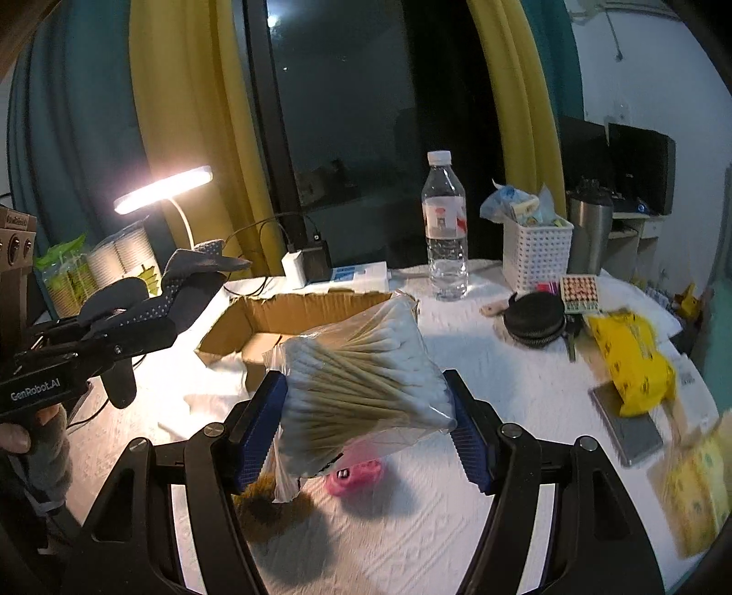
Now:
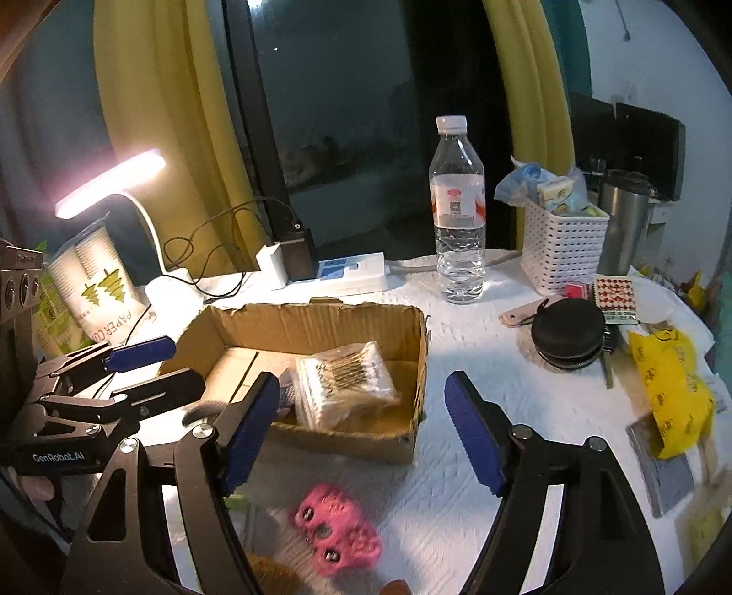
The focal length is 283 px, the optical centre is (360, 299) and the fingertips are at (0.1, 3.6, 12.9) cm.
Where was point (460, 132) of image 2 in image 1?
[446, 164]
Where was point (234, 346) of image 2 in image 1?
[261, 332]
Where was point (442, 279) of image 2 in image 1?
[433, 281]
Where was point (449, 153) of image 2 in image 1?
[437, 180]
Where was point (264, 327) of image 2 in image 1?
[289, 314]
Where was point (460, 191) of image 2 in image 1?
[445, 209]
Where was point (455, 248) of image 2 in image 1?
[443, 255]
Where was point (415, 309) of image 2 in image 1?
[409, 296]
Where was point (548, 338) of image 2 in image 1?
[515, 320]
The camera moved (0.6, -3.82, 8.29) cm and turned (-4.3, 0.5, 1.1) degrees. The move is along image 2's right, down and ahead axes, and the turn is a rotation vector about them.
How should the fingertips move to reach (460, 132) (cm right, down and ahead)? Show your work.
Match in image 1: (446, 164)
Lens distortion: too large to triangulate
Estimated depth ≈ 23.7 cm
Right of the camera ≈ 10.1 cm
Down from the camera ≈ -16.9 cm
Offset = (right, down, depth) - fingertips = (10.1, -16.9, 23.7) - (0.1, 3.6, 12.9) = (10.0, -20.5, 10.8) cm
Between the fingers? no
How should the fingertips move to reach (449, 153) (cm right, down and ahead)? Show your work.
Match in image 1: (437, 180)
Lens distortion: too large to triangulate
Estimated depth ≈ 25.3 cm
Right of the camera ≈ 9.1 cm
Down from the camera ≈ -15.1 cm
Offset = (right, down, depth) - fingertips = (9.1, -15.1, 25.3) - (0.1, 3.6, 12.9) = (9.0, -18.7, 12.4) cm
Between the fingers? no
